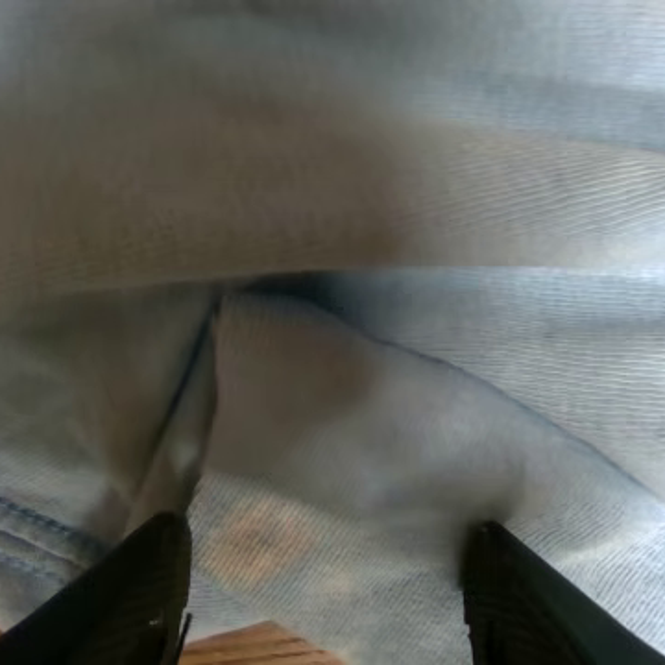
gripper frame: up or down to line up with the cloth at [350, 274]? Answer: up
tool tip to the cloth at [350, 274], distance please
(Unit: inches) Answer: about 1.7 inches
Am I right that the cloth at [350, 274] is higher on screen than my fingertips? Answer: yes
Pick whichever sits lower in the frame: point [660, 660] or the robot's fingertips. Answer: point [660, 660]
